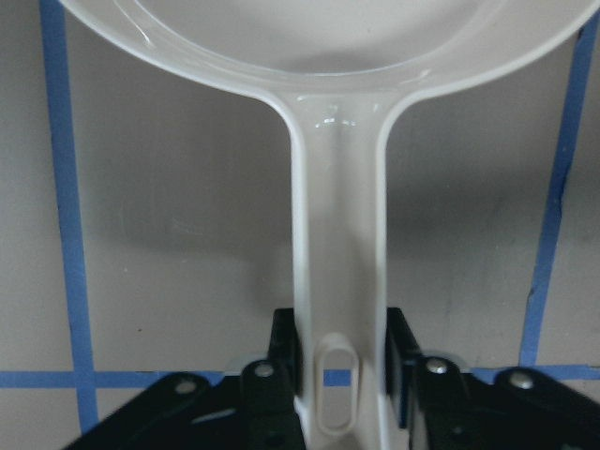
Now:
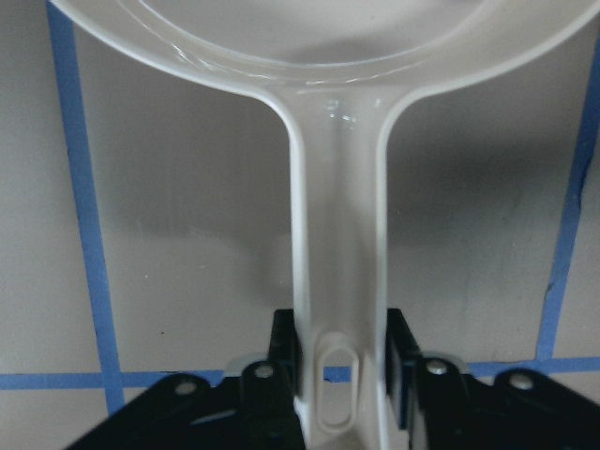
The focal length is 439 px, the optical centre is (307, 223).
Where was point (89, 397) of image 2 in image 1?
[59, 396]
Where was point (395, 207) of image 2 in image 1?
hidden
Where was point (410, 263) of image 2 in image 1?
[394, 264]
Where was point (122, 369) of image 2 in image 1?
[96, 368]
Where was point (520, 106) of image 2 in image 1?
[503, 110]
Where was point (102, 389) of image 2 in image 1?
[74, 388]
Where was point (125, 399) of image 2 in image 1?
[97, 399]
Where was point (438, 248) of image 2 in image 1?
[422, 249]
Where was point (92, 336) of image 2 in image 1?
[66, 332]
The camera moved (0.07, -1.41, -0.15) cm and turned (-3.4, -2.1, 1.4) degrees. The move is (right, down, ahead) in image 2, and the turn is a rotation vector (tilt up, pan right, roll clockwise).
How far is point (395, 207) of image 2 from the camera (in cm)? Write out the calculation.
In image 1: hidden, so can't triangulate
Depth by eye: about 21.4 cm
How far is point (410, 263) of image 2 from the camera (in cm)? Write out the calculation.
In image 1: (394, 264)
Lens distortion: small
Without the rotation = (394, 264) rotated by (3.4, 2.1, -1.4) degrees = (411, 236)
Shift in y = 236 - 263 = -27 px
Pixels from centre = 236 - 223 = 13 px
Depth = (focal length * move down - pixels from centre * move ahead) / shift = (439 * (-1.41) - 13 * (-0.15)) / (-27) = (-618.99 - (-1.95)) / (-27) = -617.04 / (-27) = 22.9 cm
